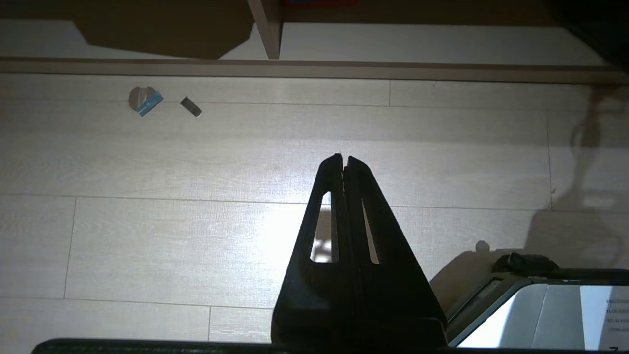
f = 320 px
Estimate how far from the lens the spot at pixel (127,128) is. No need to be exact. 0.64 m
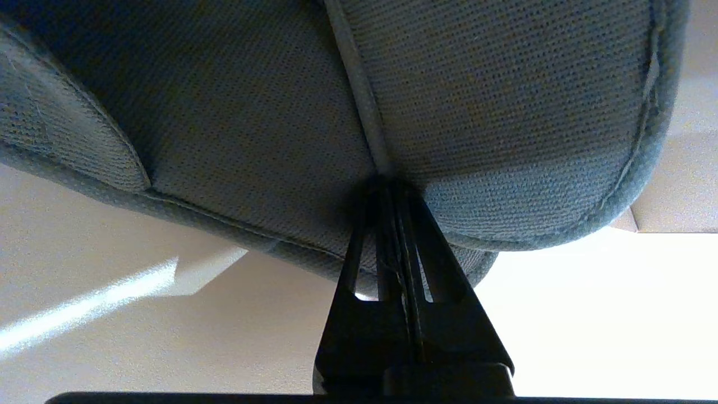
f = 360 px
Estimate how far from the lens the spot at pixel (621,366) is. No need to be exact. 0.27 m
